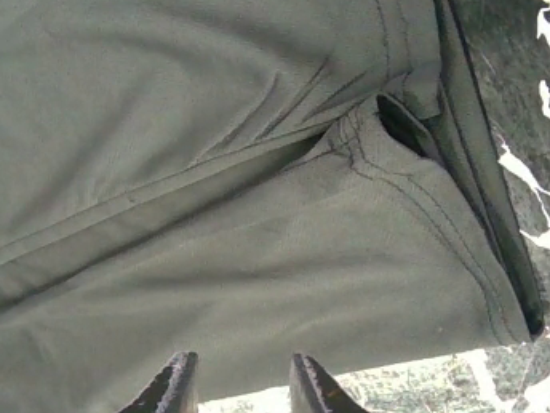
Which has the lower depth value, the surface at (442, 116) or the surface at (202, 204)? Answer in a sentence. That's the surface at (442, 116).
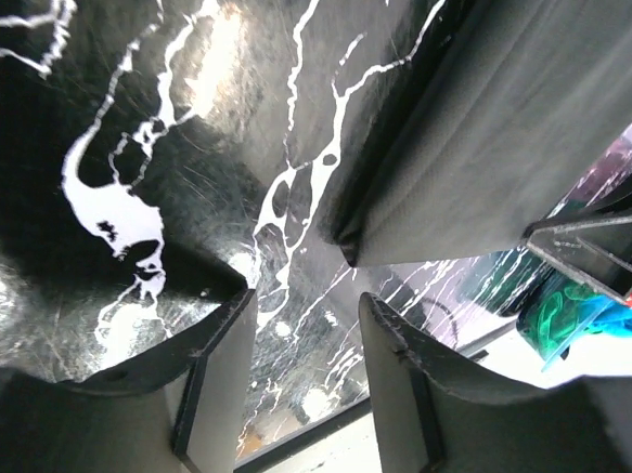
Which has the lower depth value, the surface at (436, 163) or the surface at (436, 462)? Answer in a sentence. That's the surface at (436, 462).
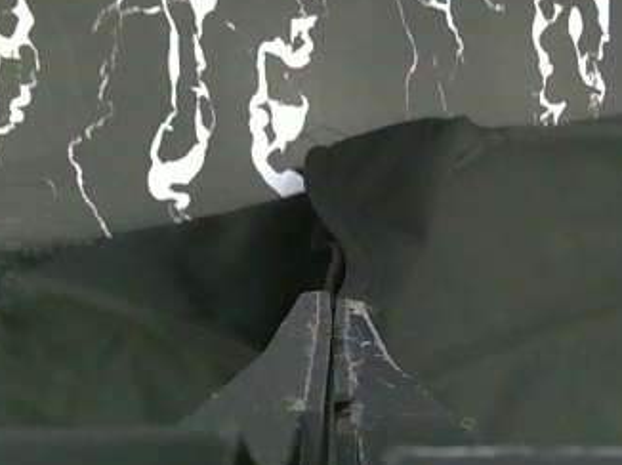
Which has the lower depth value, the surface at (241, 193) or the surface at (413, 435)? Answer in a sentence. That's the surface at (413, 435).
